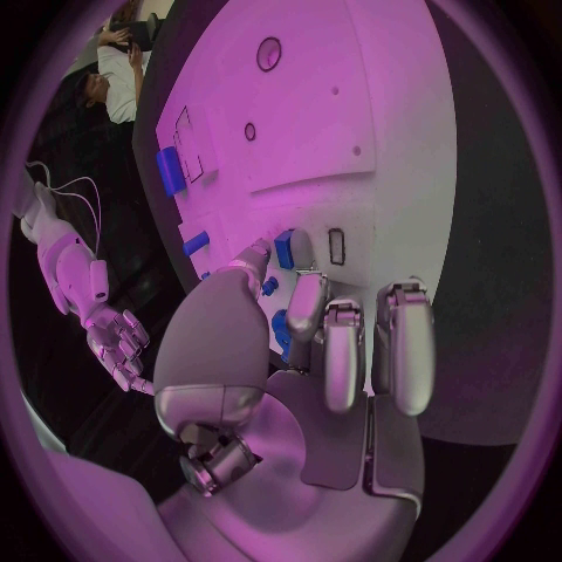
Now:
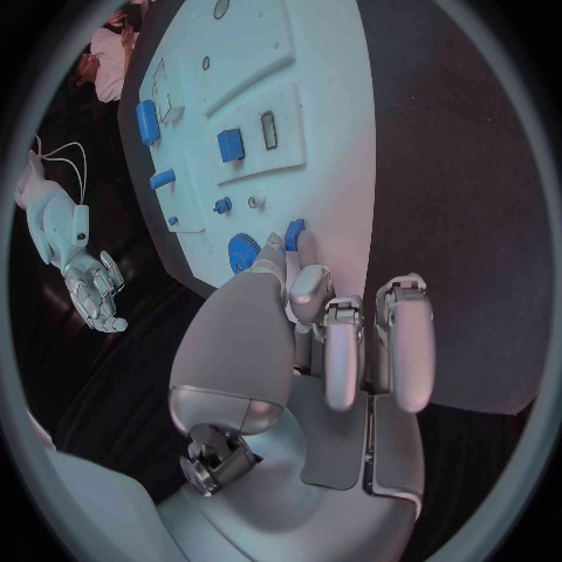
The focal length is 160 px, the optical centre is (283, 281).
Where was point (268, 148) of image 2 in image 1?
[333, 262]
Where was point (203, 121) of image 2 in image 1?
[246, 198]
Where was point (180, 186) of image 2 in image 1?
[216, 249]
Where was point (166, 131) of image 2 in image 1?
[195, 188]
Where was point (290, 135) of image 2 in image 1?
[360, 259]
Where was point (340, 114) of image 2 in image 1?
[411, 249]
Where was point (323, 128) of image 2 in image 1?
[393, 257]
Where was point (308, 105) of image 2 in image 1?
[382, 231]
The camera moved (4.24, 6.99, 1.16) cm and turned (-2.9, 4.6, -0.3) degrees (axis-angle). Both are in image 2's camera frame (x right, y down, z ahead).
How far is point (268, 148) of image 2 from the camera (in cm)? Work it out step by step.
Same point in image 1: (333, 262)
Lens distortion: too large to triangulate
Estimated depth ≈ 11.4 cm
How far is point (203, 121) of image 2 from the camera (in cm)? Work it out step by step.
Same point in image 1: (246, 198)
Lens distortion: too large to triangulate
Estimated depth ≈ 13.4 cm
